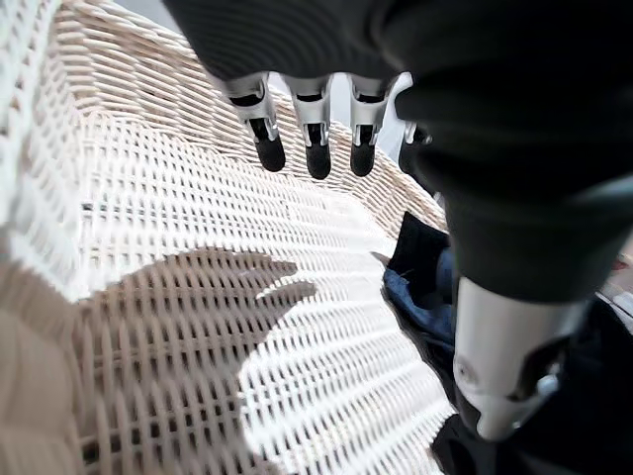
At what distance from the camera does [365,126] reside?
0.14m

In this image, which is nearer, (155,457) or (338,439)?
(155,457)

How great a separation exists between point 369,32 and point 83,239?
0.475ft

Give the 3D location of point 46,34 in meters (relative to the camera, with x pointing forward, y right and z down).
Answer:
(0.125, -0.114, -0.091)

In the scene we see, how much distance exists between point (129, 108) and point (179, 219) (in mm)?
97

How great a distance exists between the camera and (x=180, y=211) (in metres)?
0.19

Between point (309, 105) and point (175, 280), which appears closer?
point (309, 105)

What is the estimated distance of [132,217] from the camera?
0.16m

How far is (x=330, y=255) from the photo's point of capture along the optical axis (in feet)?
0.82

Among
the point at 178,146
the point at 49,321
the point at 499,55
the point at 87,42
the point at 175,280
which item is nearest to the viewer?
the point at 499,55

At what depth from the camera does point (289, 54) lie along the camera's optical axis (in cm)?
7.2

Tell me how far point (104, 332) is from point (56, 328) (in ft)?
0.06

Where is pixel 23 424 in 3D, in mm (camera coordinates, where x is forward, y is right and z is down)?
(71, -69, 39)

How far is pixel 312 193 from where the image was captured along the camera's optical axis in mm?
307

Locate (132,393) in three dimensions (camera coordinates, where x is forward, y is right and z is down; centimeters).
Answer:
(11.0, -6.8, 4.9)

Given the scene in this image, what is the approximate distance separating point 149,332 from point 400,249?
20.3 centimetres

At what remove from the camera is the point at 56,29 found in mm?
162

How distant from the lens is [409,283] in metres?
0.26

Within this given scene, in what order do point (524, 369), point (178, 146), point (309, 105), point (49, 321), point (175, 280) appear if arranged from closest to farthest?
point (524, 369) < point (49, 321) < point (309, 105) < point (175, 280) < point (178, 146)

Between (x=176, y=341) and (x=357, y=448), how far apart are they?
0.10 m

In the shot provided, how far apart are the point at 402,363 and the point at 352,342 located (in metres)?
0.04

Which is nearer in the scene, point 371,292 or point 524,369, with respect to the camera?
point 524,369

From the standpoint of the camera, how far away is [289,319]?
177 millimetres
